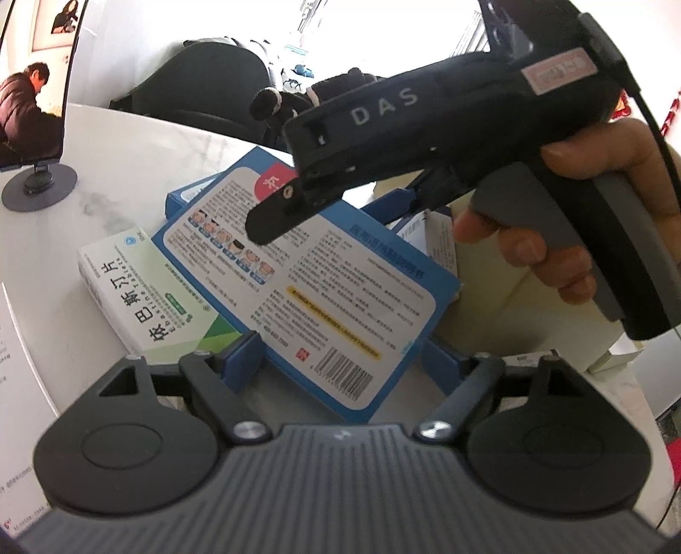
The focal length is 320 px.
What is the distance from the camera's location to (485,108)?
84 millimetres

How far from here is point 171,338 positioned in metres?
0.13

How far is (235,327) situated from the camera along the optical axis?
6.29 inches

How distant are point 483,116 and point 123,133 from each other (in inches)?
15.91

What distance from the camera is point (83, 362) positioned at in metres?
0.12

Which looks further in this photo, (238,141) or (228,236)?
(238,141)

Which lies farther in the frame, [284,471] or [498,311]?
[498,311]

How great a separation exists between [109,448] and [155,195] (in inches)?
9.95

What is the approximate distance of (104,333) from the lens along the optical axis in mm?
136

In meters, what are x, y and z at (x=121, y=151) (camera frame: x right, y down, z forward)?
(-0.246, -0.126, 0.273)

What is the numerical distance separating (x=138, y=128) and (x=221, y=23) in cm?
136.4

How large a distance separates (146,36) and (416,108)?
1037mm

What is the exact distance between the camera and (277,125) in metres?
0.77

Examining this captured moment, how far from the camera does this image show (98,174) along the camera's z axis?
9.04 inches

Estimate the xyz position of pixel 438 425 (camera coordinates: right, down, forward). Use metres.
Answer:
(0.021, 0.036, 0.062)

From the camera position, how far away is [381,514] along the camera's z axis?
0.04 meters

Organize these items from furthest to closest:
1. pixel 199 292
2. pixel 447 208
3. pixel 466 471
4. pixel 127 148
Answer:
1. pixel 127 148
2. pixel 447 208
3. pixel 199 292
4. pixel 466 471

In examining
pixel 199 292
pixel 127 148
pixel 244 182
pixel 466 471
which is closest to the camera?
pixel 466 471

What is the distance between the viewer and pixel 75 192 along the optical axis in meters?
0.20

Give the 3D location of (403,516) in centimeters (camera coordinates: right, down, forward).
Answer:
(0.9, 3.9, 3.8)

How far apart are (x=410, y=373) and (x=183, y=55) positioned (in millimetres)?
1052

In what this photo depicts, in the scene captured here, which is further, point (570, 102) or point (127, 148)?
point (127, 148)

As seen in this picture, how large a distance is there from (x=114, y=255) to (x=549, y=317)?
0.28 metres
